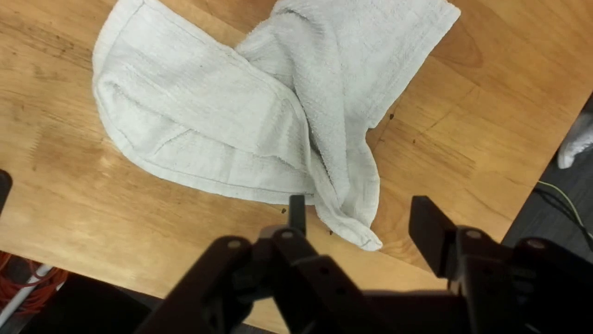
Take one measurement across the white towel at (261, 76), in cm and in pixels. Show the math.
Real size: about 28.8 cm
Edges: (105, 24), (381, 117)
Apparent size = sqrt((381 - 105)^2 + (117 - 24)^2) = 291 px
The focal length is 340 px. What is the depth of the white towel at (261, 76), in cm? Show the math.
Distance = focal length * real size / apparent size = 340 * 28.8 / 291 = 33.6 cm
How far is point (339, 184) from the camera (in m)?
0.360
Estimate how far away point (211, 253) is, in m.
0.111
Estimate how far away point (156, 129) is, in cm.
33.9
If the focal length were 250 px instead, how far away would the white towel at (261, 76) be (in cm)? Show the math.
Distance = focal length * real size / apparent size = 250 * 28.8 / 291 = 24.7 cm
